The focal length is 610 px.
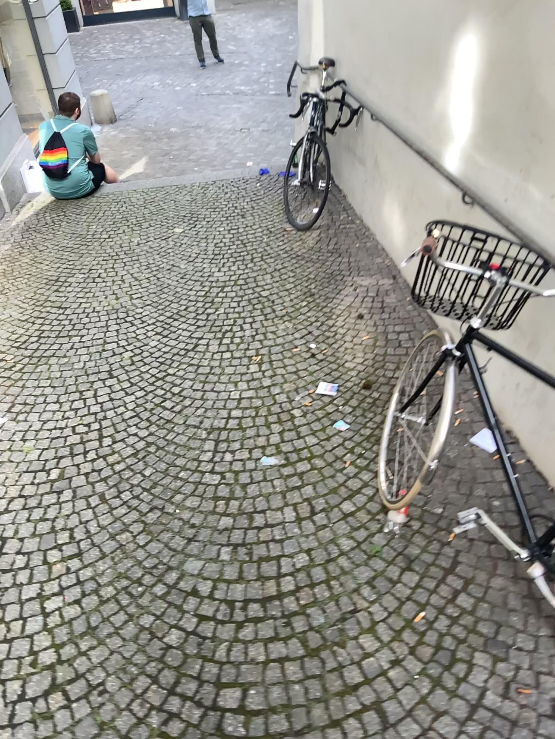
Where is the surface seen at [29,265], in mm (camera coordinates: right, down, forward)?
(-1790, -696, 4430)

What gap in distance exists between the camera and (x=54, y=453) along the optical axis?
107 inches

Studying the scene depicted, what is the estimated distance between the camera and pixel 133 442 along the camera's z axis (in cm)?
275

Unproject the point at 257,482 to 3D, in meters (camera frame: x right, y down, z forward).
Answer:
(-0.08, 0.49, 2.49)

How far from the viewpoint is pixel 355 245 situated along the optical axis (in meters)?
4.28

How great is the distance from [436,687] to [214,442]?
4.41 feet

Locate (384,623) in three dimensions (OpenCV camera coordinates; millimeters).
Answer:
(340, 824, 1923)

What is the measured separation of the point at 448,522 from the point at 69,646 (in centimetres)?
134

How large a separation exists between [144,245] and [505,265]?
312 cm

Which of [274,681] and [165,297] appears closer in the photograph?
[274,681]

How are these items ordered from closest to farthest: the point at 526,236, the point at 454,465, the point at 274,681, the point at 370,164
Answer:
the point at 274,681
the point at 526,236
the point at 454,465
the point at 370,164

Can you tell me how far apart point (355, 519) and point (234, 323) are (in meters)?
1.62

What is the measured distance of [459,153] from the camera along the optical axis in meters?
2.70

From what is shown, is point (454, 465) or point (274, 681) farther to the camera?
point (454, 465)

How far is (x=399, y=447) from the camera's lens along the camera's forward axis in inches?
91.9

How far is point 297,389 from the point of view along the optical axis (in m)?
2.98

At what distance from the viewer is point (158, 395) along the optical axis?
3.03 metres

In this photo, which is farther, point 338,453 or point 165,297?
point 165,297

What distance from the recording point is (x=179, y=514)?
2.38 meters

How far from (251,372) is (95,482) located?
971 mm

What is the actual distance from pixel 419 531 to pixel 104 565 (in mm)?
1138

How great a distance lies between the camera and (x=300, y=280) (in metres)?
3.94

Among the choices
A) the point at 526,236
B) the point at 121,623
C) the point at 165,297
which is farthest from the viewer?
the point at 165,297
